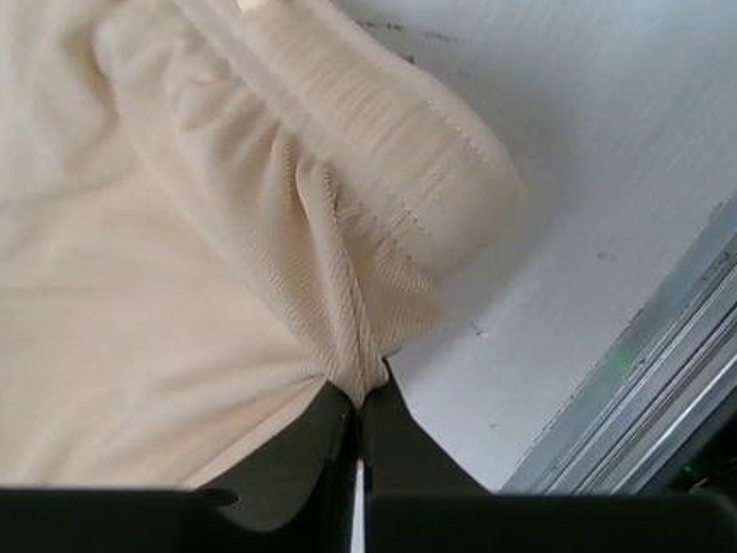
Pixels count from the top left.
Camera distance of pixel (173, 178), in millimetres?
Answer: 229 millimetres
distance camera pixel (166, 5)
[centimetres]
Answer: 21.8 centimetres
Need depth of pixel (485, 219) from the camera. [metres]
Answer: 0.185 metres
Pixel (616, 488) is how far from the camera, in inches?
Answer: 11.4 inches
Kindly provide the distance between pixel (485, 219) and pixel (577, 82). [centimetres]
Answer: 7.0 centimetres
